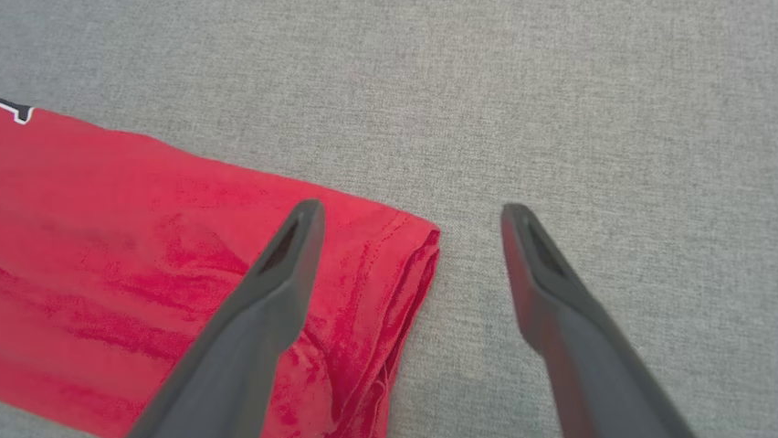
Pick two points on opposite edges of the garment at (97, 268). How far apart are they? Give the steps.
Physical size ≈ 13.1 cm
Opposite edges: (49, 418), (140, 135)
Apparent size = √((140 - 49)² + (418 - 135)²) = 297 px
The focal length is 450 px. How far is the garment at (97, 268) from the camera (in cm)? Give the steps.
Depth = focal length × physical size / apparent size = 450 × 13.1 / 297 = 19.8 cm
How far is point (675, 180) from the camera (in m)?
0.18
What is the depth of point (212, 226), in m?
0.19
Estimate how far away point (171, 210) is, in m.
0.20
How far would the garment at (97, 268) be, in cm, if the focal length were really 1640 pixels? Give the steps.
Depth = focal length × physical size / apparent size = 1640 × 13.1 / 297 = 72.3 cm
